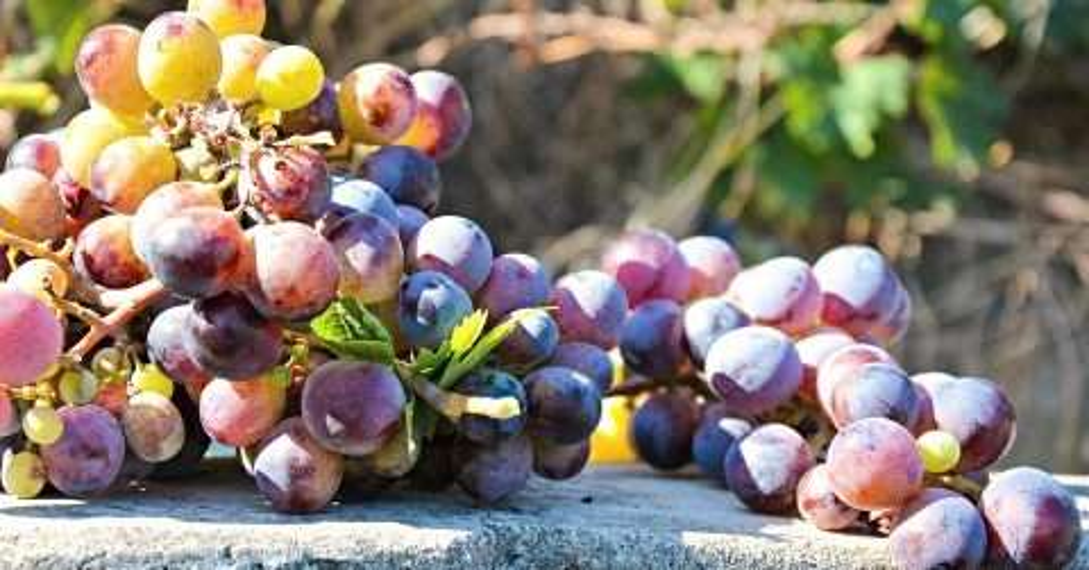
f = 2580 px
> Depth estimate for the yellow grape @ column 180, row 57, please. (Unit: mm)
512 mm.
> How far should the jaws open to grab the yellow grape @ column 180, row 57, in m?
0.017 m.
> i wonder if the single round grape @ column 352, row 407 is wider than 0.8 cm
Yep.
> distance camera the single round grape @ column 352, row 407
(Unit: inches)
19.6 in.
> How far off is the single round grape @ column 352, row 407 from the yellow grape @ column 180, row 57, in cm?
7.8 cm.
